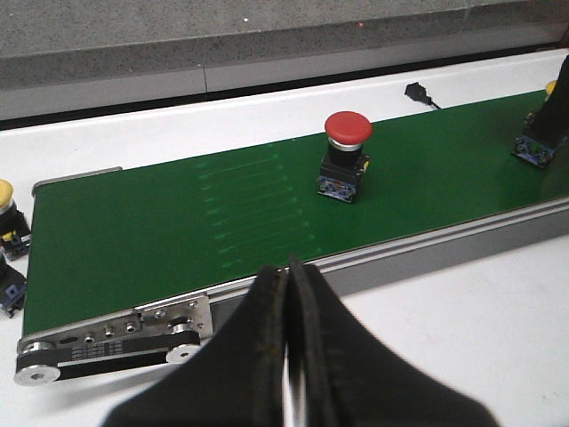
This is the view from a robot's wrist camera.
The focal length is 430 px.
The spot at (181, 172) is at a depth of four hundred fourteen millimetres.
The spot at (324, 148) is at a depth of four hundred forty-one millimetres.
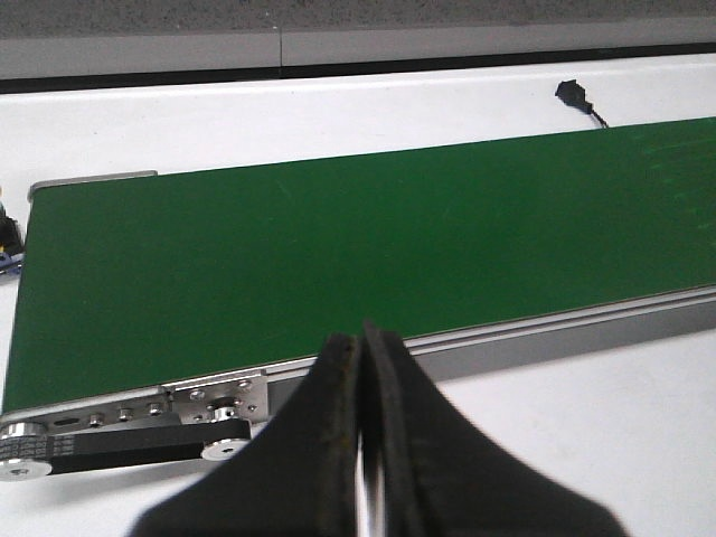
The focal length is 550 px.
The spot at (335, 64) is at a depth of five hundred sixty-two millimetres.
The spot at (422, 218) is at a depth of three hundred sixty-six millimetres.
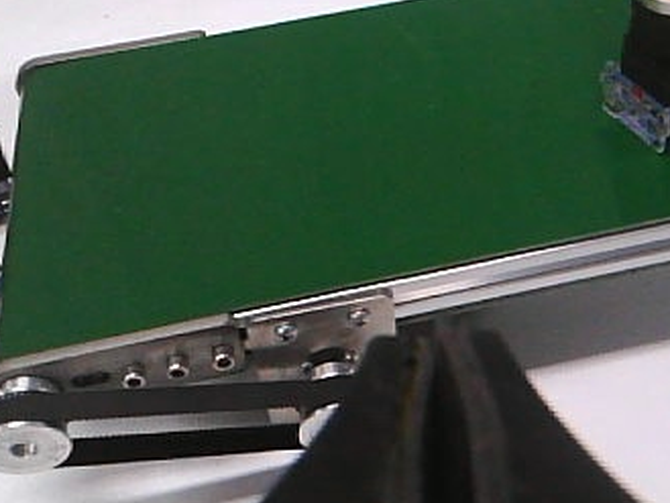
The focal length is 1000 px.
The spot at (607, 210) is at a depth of three hundred thirty-eight millimetres.
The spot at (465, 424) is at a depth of ninety-seven millimetres.
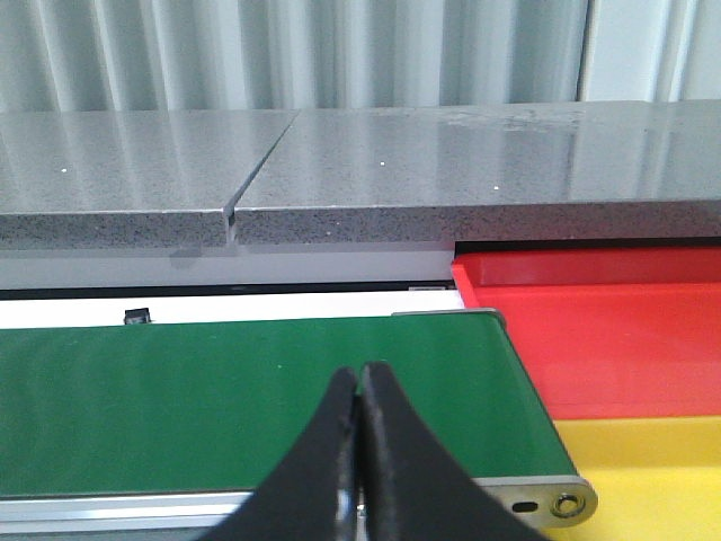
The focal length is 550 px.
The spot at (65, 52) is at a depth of one thousand forty millimetres.
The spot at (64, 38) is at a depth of one thousand thirty-one millimetres.
